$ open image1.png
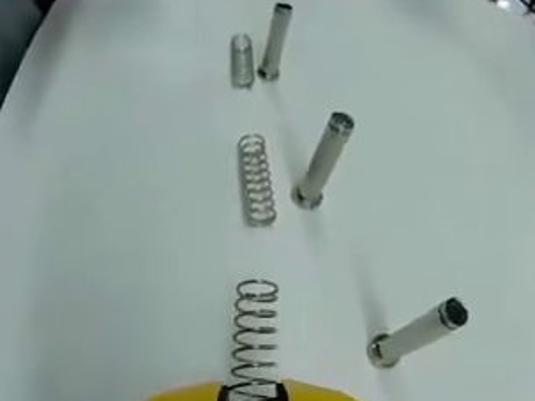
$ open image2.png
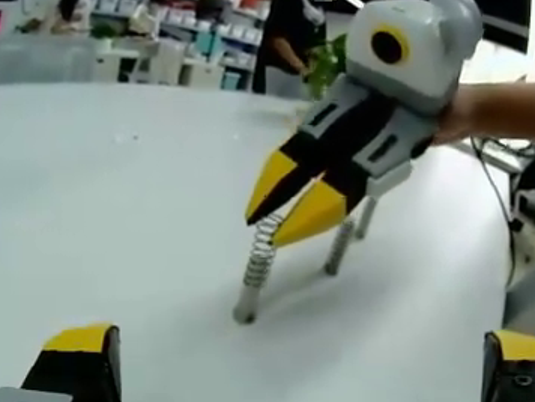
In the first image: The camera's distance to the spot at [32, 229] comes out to 16.1 centimetres.
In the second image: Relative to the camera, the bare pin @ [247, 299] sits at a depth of 21.5 centimetres.
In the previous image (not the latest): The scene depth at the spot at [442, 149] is 26.3 centimetres.
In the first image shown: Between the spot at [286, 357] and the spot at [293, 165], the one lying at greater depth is the spot at [293, 165].
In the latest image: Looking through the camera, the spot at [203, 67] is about 292.6 centimetres away.
